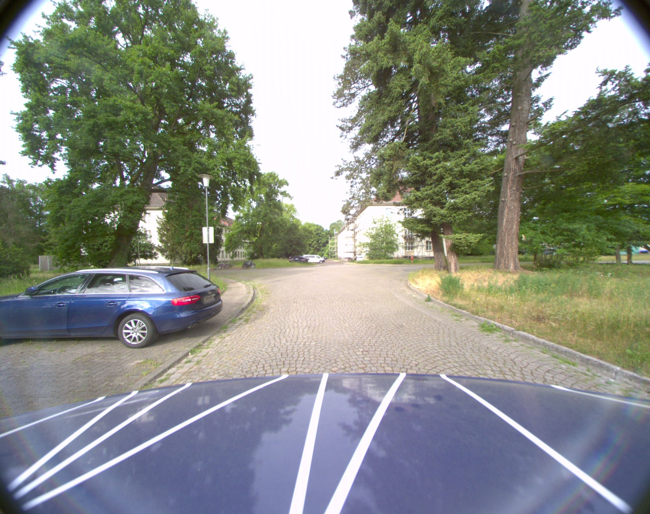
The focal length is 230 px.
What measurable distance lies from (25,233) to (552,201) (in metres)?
93.6

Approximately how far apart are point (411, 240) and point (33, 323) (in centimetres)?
4895

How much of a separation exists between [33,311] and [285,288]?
28.8ft

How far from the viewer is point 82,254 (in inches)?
772

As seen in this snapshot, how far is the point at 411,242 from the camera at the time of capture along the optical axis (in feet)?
155

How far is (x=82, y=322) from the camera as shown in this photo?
4.02 metres

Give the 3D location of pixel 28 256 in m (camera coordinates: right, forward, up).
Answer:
(-23.41, 17.94, 0.25)

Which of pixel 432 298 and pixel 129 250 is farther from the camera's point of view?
pixel 129 250

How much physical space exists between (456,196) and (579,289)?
232 inches

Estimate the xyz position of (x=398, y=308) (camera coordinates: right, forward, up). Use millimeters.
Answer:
(2308, 7348, -1559)

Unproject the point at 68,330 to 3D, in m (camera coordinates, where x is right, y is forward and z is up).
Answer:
(-4.54, 4.01, -1.24)

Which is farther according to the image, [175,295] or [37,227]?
[37,227]

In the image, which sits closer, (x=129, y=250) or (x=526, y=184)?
(x=526, y=184)

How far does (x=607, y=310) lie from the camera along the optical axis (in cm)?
544

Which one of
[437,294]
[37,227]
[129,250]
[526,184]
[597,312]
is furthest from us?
[37,227]

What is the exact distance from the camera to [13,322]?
4018 mm

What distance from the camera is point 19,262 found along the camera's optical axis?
1696 cm

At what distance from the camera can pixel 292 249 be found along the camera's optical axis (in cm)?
6721

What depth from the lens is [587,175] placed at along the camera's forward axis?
9.29m

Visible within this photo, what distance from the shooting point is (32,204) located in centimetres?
5847

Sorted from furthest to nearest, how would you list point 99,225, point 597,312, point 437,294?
point 99,225 → point 437,294 → point 597,312

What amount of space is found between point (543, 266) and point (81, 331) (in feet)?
70.0

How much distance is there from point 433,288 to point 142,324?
31.3ft
